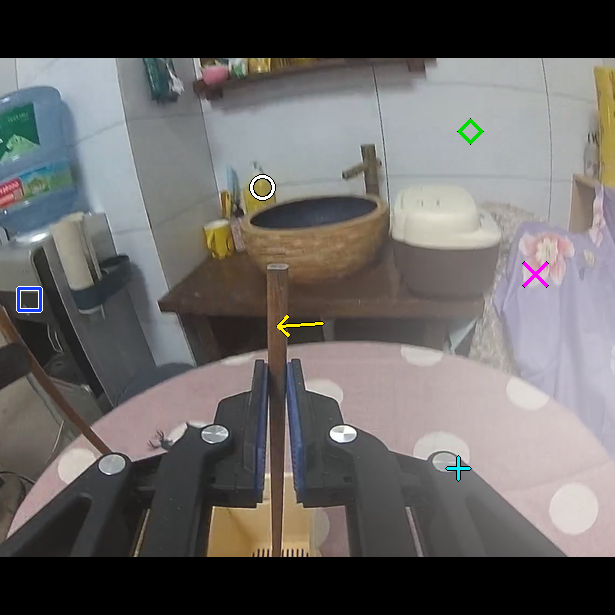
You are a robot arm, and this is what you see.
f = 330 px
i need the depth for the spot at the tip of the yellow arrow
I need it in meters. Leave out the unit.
0.114
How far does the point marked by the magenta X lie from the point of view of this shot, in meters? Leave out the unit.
0.578
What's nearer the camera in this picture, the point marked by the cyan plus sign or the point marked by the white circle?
point marked by the cyan plus sign
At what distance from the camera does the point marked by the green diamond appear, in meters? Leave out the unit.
0.848
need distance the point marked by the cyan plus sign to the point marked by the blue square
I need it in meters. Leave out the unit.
0.941
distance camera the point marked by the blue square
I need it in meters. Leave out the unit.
0.638
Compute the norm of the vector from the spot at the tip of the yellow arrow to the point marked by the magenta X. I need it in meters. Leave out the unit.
0.679
